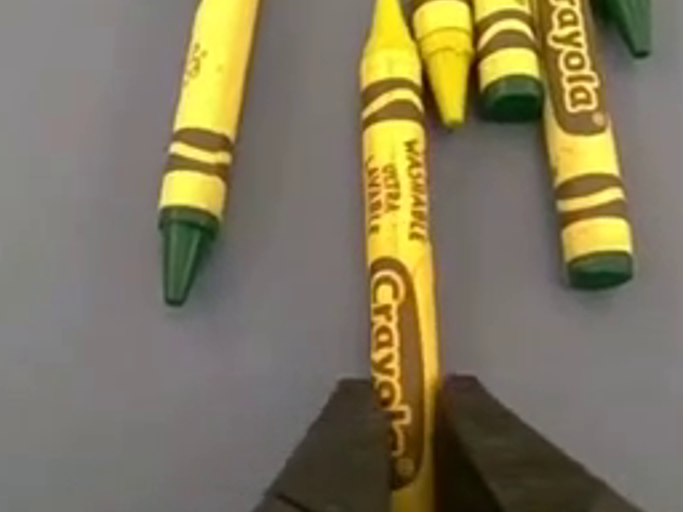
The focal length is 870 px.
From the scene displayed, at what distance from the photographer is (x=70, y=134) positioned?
123 millimetres

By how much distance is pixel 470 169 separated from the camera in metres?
0.12

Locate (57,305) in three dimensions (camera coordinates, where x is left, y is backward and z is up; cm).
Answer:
(3.8, -11.5, -0.7)

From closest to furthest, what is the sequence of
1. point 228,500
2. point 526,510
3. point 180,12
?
point 526,510
point 228,500
point 180,12

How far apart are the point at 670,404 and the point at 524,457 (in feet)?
0.13

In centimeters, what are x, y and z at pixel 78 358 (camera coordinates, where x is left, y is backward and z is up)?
(3.4, -11.3, -1.3)

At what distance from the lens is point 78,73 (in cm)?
12.7

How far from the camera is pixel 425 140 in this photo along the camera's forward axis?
0.12 meters

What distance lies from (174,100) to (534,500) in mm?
79

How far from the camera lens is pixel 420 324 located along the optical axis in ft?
0.36

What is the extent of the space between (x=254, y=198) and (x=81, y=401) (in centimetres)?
3.6

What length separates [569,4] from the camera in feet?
0.41

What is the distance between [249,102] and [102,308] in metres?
0.04

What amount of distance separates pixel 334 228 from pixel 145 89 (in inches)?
1.36

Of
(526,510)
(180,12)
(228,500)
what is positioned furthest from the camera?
(180,12)

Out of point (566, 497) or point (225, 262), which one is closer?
point (566, 497)

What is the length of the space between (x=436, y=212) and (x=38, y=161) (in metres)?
0.06

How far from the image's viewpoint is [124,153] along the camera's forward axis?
4.83 inches

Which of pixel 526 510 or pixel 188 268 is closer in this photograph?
pixel 526 510

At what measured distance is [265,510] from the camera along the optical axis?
0.234ft

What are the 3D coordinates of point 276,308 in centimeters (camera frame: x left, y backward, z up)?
(0.9, -11.6, -0.7)

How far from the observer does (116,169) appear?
122 mm

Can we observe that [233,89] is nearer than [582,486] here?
No
